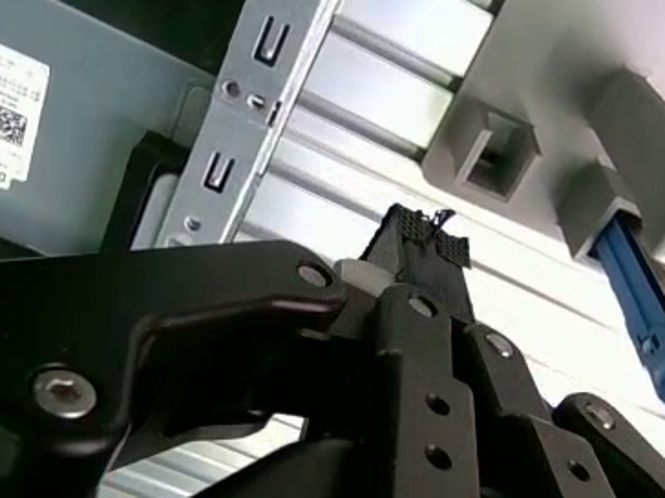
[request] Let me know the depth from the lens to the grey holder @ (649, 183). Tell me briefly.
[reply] That's 10.0 inches.
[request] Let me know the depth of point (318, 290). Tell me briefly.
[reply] That's 4.3 inches.
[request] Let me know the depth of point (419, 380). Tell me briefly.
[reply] That's 3.8 inches.
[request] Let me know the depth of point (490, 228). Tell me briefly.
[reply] That's 15.1 inches.
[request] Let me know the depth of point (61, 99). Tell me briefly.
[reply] That's 8.1 inches.
